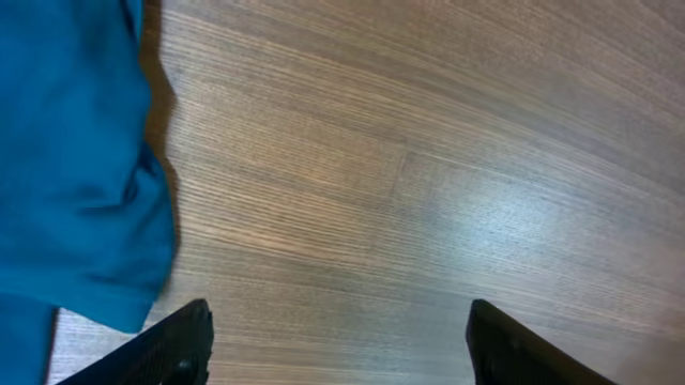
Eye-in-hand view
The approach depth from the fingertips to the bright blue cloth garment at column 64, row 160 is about 4 in.
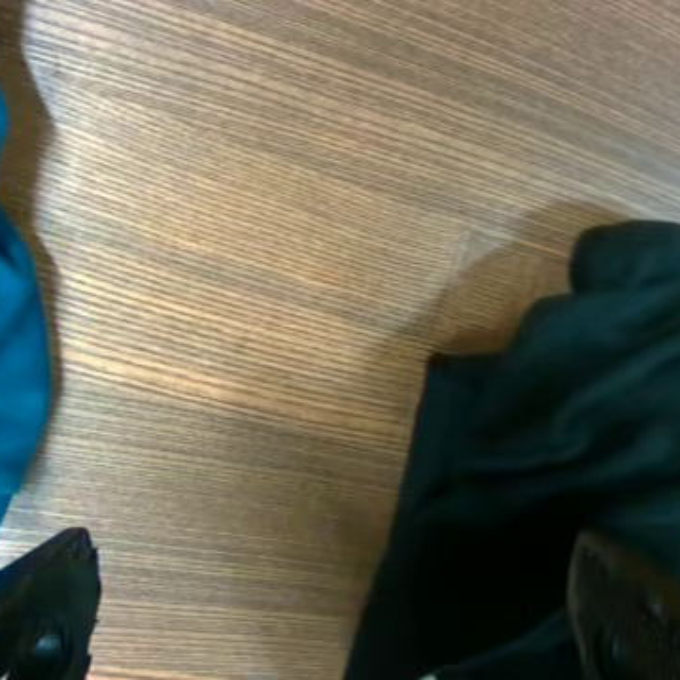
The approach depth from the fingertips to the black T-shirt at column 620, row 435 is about 5 in.
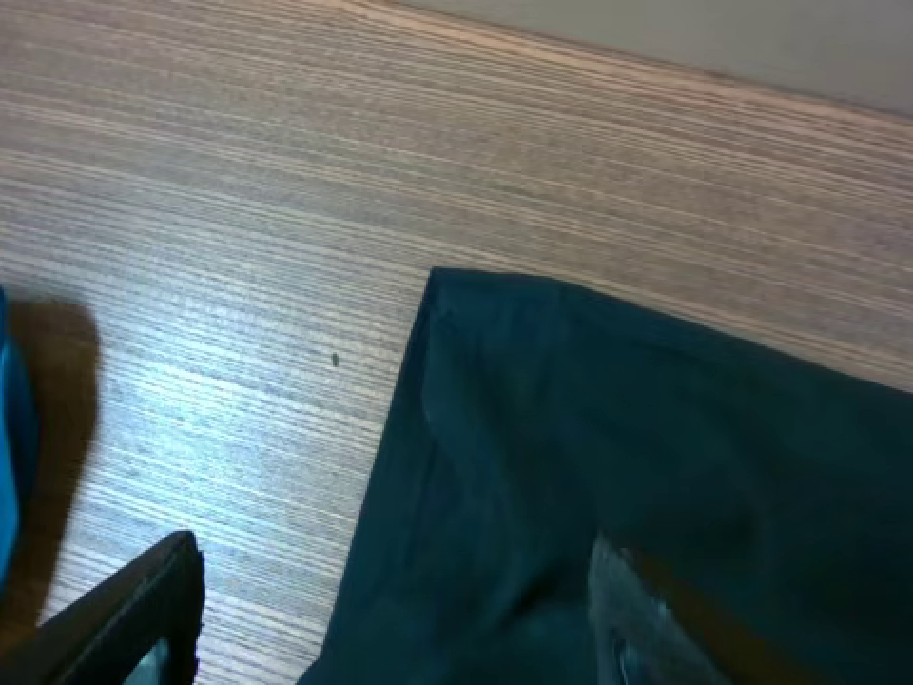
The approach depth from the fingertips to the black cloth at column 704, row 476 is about 4 in.
